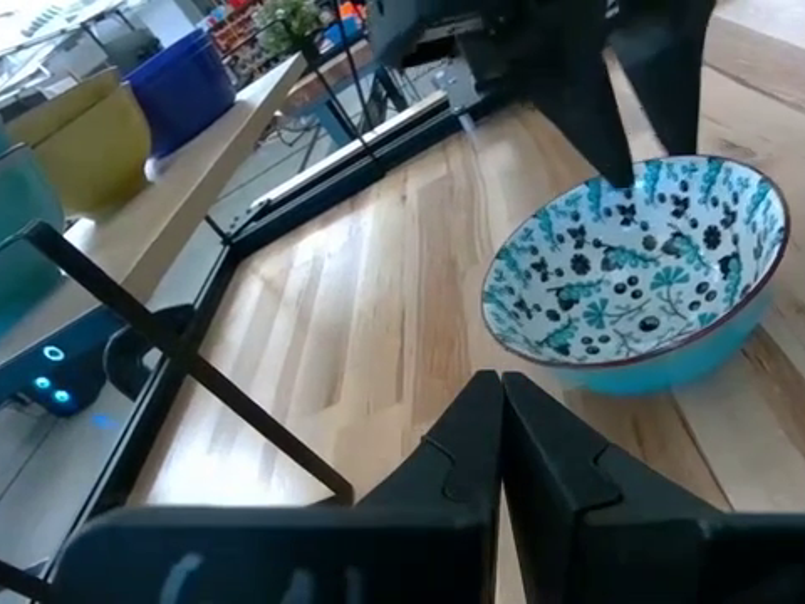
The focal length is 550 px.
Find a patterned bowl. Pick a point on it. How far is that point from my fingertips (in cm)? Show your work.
Where the fingertips would meet: pixel (508, 402), depth ≈ 11.0 cm
Patterned bowl: pixel (624, 296), depth ≈ 25.4 cm
Ahead = object depth − fingertip depth = 25.4 − 11.0 = 14.4 cm
Right of the fingertips ≈ 6.8 cm
Down from the fingertips ≈ -2.4 cm
Straight-line distance = √(ahead² + right² + down²) = √(14.4² + 6.8² + (-2.4)²) = 16.1 cm
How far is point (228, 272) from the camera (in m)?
0.603
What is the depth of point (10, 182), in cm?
25.1
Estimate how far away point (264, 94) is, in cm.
41.0
